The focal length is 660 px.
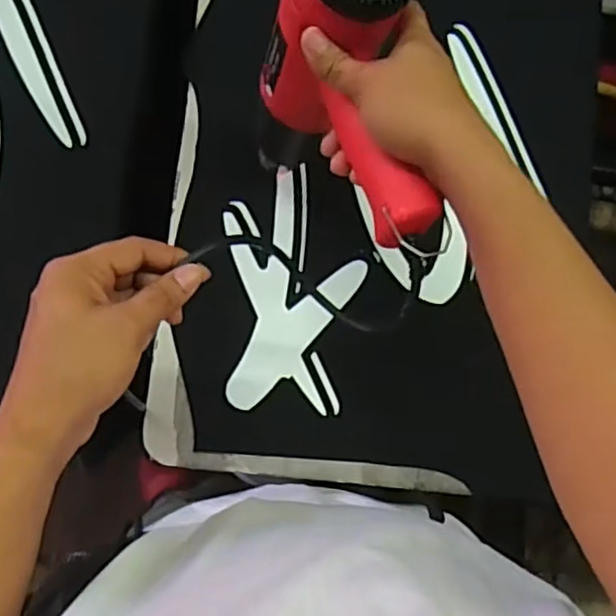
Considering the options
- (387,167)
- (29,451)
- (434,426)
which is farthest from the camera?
(434,426)

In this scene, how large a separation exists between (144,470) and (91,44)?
2.802 feet

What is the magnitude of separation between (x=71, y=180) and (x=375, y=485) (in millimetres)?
392

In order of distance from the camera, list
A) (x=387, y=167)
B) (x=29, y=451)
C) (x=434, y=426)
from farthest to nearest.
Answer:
(x=434, y=426), (x=387, y=167), (x=29, y=451)

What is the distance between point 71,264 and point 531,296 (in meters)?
0.244

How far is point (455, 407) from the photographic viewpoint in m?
0.605

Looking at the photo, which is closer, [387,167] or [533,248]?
[533,248]

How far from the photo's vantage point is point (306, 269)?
62.4 centimetres

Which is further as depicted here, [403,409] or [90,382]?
[403,409]

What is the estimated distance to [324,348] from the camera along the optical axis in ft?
1.998

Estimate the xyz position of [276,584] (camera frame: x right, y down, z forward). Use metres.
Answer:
(-0.015, 0.128, 0.296)

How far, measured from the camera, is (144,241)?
391mm

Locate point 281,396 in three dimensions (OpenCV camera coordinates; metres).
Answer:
(-0.025, 0.083, 0.606)

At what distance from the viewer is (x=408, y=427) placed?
1.997ft

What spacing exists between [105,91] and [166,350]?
0.807ft

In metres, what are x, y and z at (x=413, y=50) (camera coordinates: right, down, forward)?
(0.061, -0.146, 0.394)

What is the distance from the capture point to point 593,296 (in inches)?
13.16

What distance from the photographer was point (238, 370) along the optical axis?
0.601 meters

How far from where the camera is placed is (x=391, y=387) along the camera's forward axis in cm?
61.1

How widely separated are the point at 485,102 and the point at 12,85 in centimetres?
44.4

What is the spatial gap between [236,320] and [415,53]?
29.8 centimetres

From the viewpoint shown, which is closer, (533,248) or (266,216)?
(533,248)

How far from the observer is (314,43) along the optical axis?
41.5 cm
